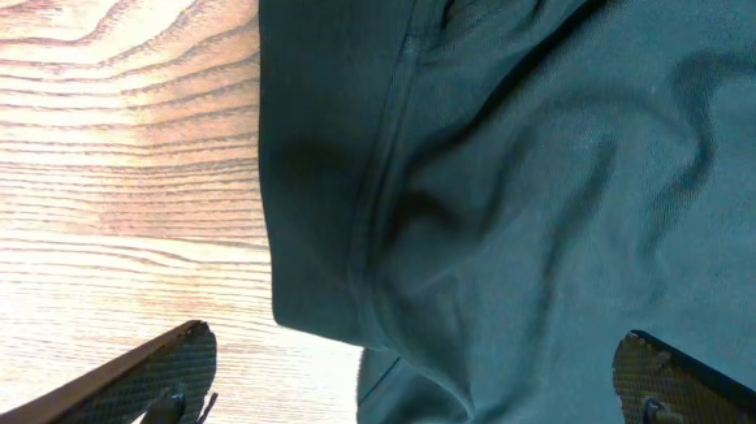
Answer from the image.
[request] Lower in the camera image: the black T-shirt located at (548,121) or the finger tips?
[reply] In the camera image, the finger tips appear lower than the black T-shirt located at (548,121).
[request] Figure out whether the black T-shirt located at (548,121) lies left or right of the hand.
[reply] Going by the photo, right.
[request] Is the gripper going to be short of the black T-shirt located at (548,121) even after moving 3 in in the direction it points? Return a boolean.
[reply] true
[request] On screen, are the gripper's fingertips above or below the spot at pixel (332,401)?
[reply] The gripper's fingertips appear above the spot at pixel (332,401) in the shot.
